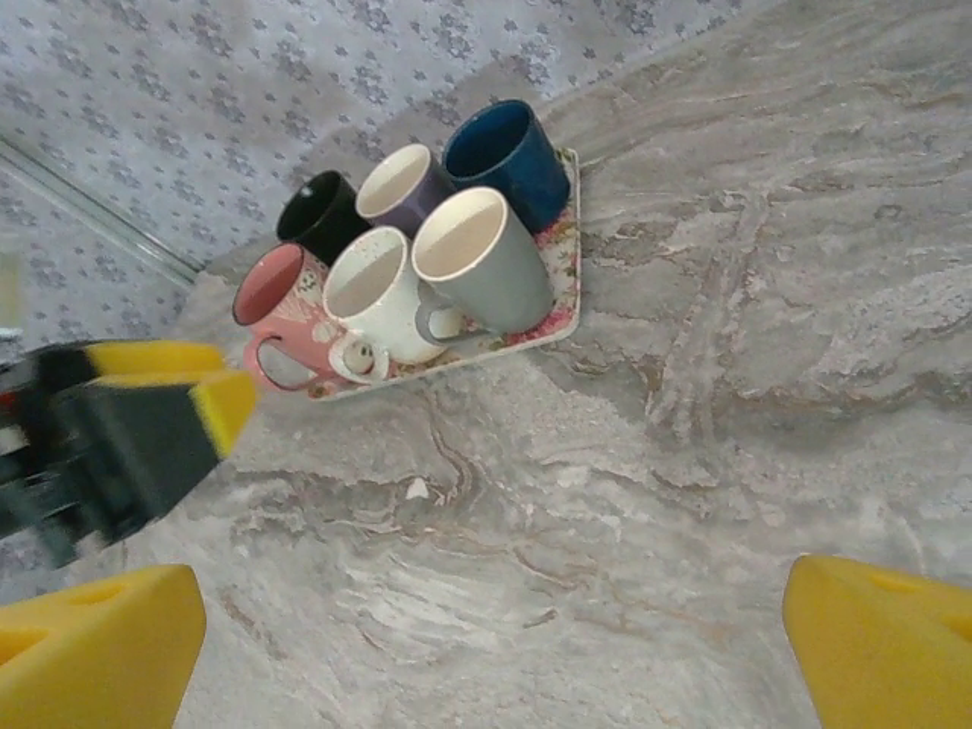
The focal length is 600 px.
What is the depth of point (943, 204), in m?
0.352
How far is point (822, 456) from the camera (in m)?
0.321
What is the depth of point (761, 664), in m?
0.290
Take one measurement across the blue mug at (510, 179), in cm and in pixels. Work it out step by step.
True size ≈ 11.6 cm
Opposite edges: (475, 115), (538, 231)
Size in pixels = √((538 − 475)² + (231 − 115)²) = 132 px
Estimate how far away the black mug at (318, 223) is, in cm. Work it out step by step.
True size ≈ 7.5 cm
Opposite edges: (298, 244), (353, 190)
Size in pixels = √((353 − 298)² + (244 − 190)²) = 77 px
Depth = focal length × true size ÷ size in pixels = 600 × 7.5 ÷ 77 = 58.4 cm
